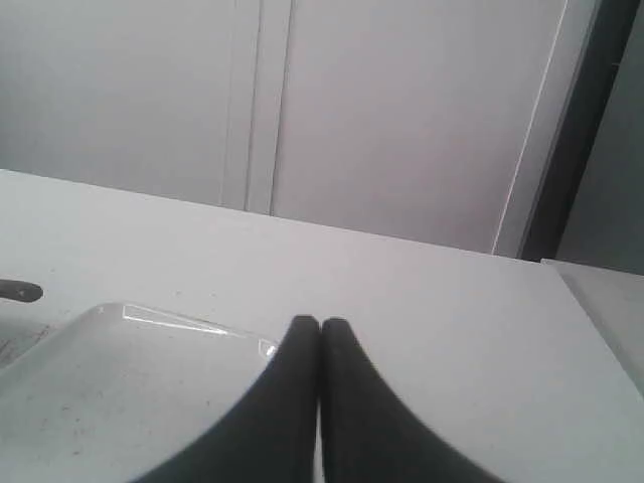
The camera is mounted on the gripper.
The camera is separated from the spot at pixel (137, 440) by 13.8 inches.
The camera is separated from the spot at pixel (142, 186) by 48.0 inches.
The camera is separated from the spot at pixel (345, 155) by 45.4 inches.
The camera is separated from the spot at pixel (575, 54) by 40.4 inches.
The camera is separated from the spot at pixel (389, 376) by 17.6 inches.
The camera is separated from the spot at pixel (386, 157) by 45.0 inches.
